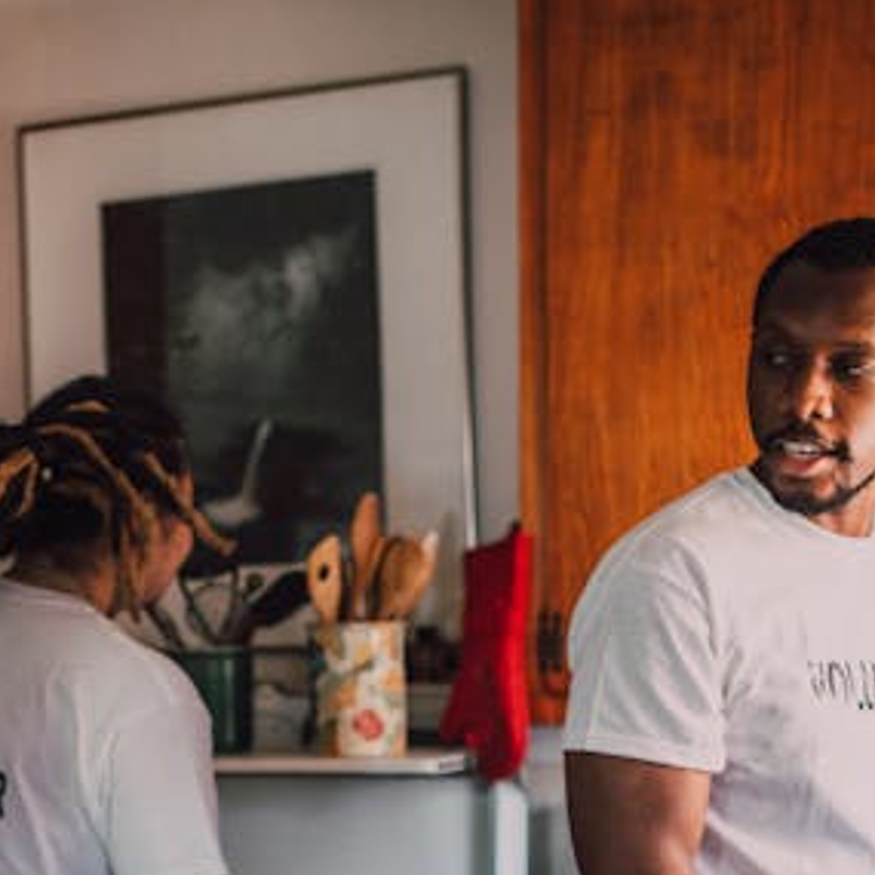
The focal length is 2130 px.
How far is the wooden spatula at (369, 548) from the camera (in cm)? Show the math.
Opposite edges: (367, 492), (365, 620)
Physical span parallel to the image plane ≈ 18.4 cm
Span in the image = √((367 - 365)² + (620 - 492)²) = 128 px
Depth = focal length · physical span / span in the image = 2130 · 18.4 / 128 = 306.2 cm
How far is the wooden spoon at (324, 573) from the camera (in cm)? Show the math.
Opposite edges: (325, 536), (324, 625)
Physical span parallel to the image plane ≈ 12.8 cm
Span in the image = √((325 - 324)² + (625 - 536)²) = 89 px
Depth = focal length · physical span / span in the image = 2130 · 12.8 / 89 = 306.3 cm
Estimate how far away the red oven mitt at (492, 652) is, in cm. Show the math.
Opposite edges: (513, 523), (497, 781)
Physical span parallel to the image plane ≈ 35.6 cm
Span in the image = √((513 - 497)² + (781 - 523)²) = 258 px
Depth = focal length · physical span / span in the image = 2130 · 35.6 / 258 = 293.9 cm
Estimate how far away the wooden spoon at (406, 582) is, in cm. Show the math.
Opposite edges: (414, 535), (395, 622)
Physical span parallel to the image plane ≈ 12.7 cm
Span in the image = √((414 - 395)² + (622 - 535)²) = 89 px
Depth = focal length · physical span / span in the image = 2130 · 12.7 / 89 = 303.9 cm
